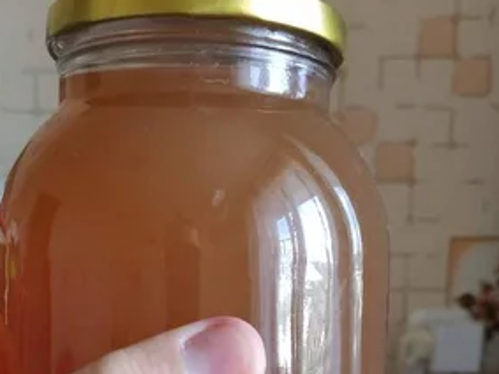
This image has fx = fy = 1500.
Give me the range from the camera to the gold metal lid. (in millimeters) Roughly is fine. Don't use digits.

four hundred nineteen millimetres

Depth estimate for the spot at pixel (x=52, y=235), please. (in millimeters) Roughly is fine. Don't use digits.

four hundred twenty-eight millimetres

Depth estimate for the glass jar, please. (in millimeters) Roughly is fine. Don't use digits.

four hundred eighteen millimetres

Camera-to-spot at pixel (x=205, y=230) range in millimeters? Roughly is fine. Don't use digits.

four hundred eighteen millimetres

